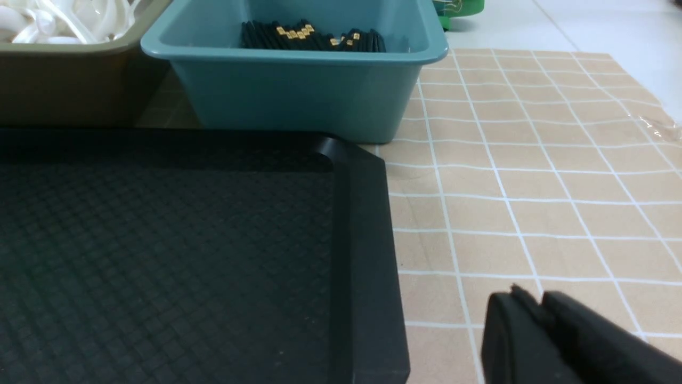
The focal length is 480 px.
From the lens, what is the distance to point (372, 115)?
38.8 cm

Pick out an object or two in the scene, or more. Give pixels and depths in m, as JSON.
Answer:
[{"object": "black textured tray", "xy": [160, 256], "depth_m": 0.305}, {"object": "brown table", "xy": [533, 186], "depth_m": 0.375}]

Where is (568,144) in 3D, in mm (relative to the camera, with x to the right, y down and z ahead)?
(189, -49, 423)

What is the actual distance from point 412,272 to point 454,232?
5.0cm

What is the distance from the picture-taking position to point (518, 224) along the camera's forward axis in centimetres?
34.0

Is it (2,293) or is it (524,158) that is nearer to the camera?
(2,293)

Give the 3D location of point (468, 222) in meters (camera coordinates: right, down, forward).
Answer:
(0.083, 0.015, 0.340)

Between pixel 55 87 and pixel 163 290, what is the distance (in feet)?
0.65

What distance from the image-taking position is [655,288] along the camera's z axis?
0.974ft

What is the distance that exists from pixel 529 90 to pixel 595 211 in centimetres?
19.4

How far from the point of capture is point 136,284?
0.943ft

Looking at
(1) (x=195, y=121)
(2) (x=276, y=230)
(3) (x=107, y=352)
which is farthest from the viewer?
(1) (x=195, y=121)

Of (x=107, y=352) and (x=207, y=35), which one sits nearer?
(x=107, y=352)

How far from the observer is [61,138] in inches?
15.38

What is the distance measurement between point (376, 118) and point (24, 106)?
0.28m

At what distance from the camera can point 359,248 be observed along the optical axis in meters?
0.27

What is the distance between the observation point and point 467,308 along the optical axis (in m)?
0.28

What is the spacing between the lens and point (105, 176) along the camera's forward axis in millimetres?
370
